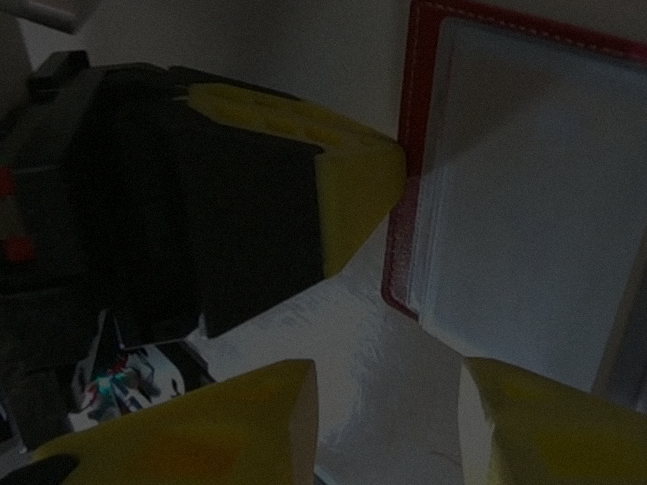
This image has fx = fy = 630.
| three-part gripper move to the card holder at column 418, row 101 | 0.8 cm right, 0.9 cm up and 9.6 cm forward. |
